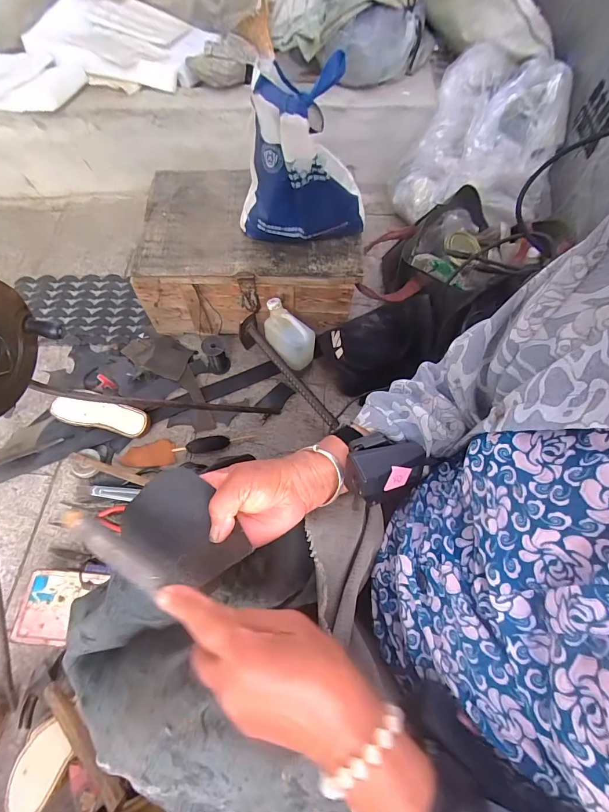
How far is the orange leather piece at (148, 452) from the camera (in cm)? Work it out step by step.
Edges: (118, 458), (176, 451)
Actual size ≈ 13.1 cm
Size in the image = √((176 − 118)² + (458 − 451)²) = 58 px
Focal length ≈ 360 px
Depth = focal length × actual size ÷ size in the image = 360 × 13.1 ÷ 58 = 81.3 cm
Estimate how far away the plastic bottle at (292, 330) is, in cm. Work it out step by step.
Edges: (266, 305), (314, 353)
Actual size ≈ 14.8 cm
Size in the image = √((314 − 266)² + (353 − 305)²) = 68 px
Depth = focal length × actual size ÷ size in the image = 360 × 14.8 ÷ 68 = 78.4 cm
